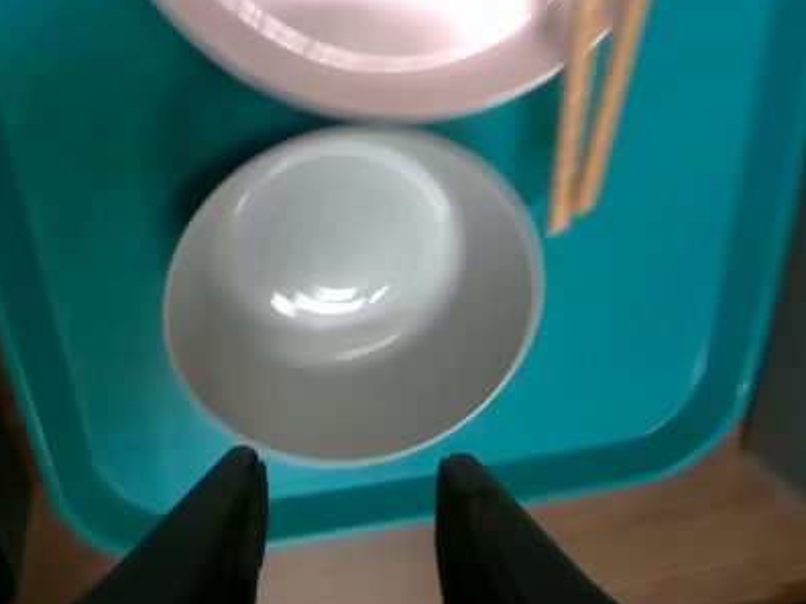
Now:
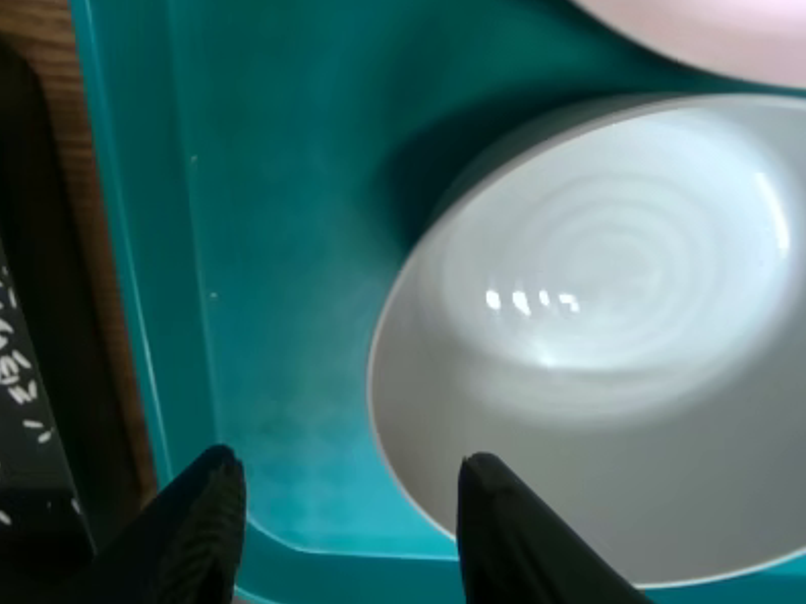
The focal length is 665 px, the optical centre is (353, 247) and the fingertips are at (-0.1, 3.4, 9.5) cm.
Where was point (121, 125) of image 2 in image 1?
out of view
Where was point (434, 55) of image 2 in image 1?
[185, 123]
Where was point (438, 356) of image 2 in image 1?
[240, 335]
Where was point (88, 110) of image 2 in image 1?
out of view
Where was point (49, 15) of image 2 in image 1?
out of view
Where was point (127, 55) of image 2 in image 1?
out of view
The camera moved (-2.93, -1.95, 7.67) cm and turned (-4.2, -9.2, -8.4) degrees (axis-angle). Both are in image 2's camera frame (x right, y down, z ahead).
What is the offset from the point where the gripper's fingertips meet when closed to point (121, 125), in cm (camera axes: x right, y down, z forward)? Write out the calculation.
In image 1: out of view, so can't triangulate
Depth by eye ≈ 15.0 cm
Right of the camera = (x - centre x) · depth / focal length = (121 - 353) · 15.0 / 665 = -5.2 cm
Down from the camera = (y - centre y) · depth / focal length = (125 - 247) · 15.0 / 665 = -2.8 cm
From the fingertips = (right, down, depth) - fingertips = (-5.2, -2.8, 15.0) - (-0.1, 3.4, 9.5) = (-5.1, -6.2, 5.5) cm
Between the fingers? no
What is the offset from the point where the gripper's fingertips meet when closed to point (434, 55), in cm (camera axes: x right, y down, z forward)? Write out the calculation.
In image 1: (185, 123)
Lens distortion: small
Without the rotation = (185, 123) rotated by (4.2, 9.2, 8.4) degrees = (316, 60)
Shift in x = 316 - 434 = -118 px
Pixels from centre = 316 - 353 = -37 px
Depth = (focal length · move right - pixels from centre · move ahead) / shift = (665 · (-2.93) - (-37) · 7.67) / (-118) = (-1948.45 - (-283.79)) / (-118) = -1664.66 / (-118) = 14.1 cm
Right of the camera = (x - centre x) · depth / focal length = (434 - 353) · 14.1 / 665 = 1.7 cm
Down from the camera = (y - centre y) · depth / focal length = (55 - 247) · 14.1 / 665 = -4.1 cm
From the fingertips = (right, down, depth) - fingertips = (1.7, -4.1, 14.1) - (-0.1, 3.4, 9.5) = (1.8, -7.5, 4.6) cm
Between the fingers? no
